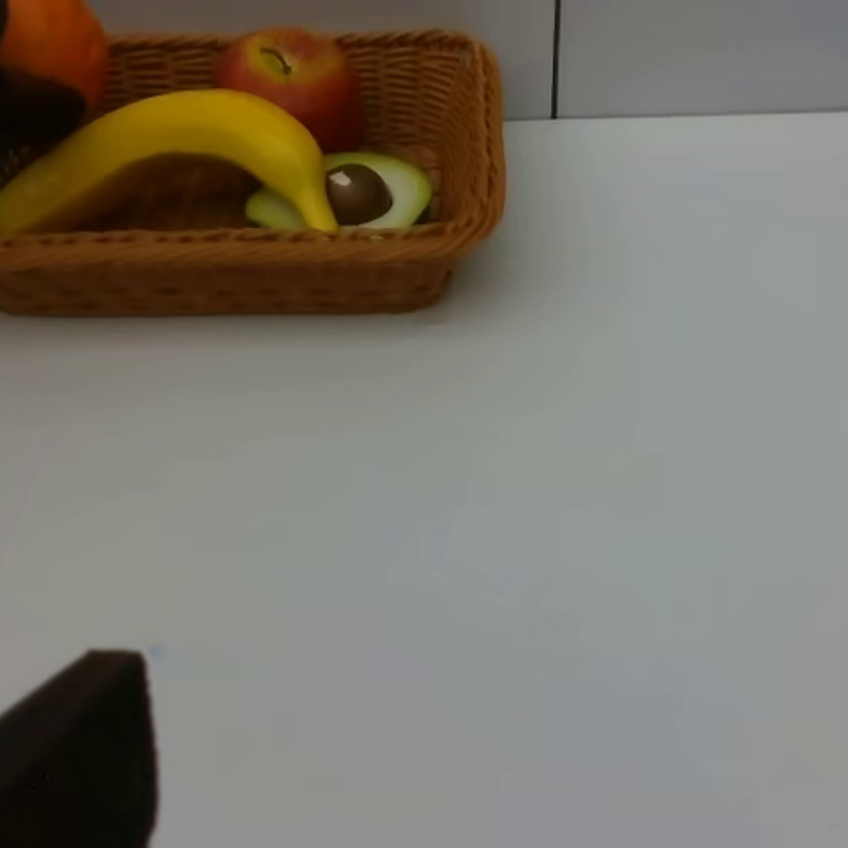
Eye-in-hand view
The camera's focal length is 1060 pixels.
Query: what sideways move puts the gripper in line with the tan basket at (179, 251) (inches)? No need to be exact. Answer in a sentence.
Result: The left/right gap between the gripper fingers and the tan basket at (179, 251) measures 5 inches to the left.
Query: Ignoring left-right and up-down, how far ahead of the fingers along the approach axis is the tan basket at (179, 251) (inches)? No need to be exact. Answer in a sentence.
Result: The forward distance from the fingertips along the gripper's axis to the tan basket at (179, 251) is 13 inches.
